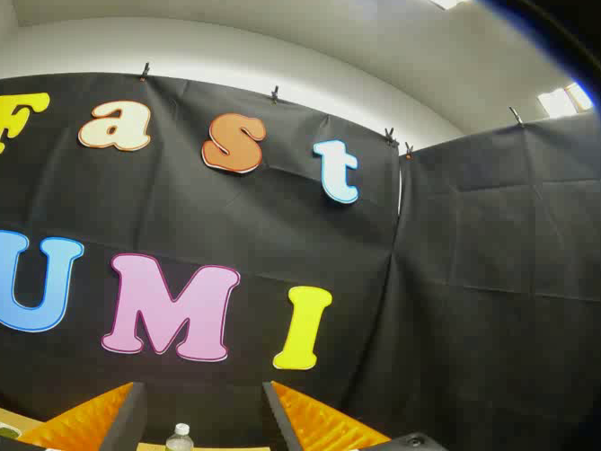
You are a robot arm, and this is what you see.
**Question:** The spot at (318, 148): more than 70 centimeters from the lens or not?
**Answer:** yes

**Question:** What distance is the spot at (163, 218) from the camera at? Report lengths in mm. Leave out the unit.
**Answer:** 785

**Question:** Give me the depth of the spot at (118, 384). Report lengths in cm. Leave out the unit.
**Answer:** 57.2

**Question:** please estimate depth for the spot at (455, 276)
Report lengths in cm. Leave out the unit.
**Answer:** 86.9

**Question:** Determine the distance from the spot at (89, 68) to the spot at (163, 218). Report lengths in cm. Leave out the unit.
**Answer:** 111.3

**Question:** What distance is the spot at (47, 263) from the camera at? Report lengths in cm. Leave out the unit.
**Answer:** 58.5

